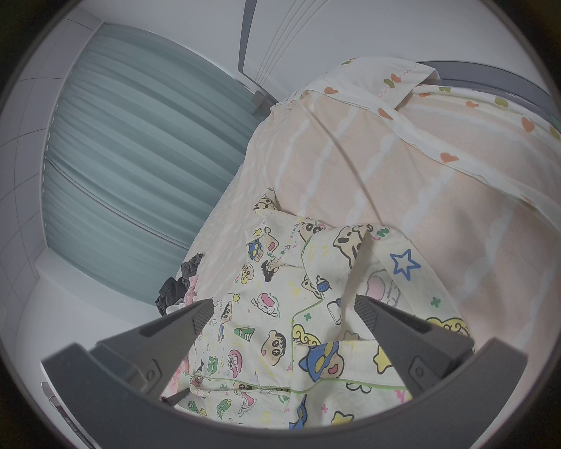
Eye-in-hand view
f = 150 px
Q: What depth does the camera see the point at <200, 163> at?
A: 125.2 cm or so.
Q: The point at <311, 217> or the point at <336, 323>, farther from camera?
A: That would be the point at <311, 217>.
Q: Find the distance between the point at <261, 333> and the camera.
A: The depth is 19.9 cm.
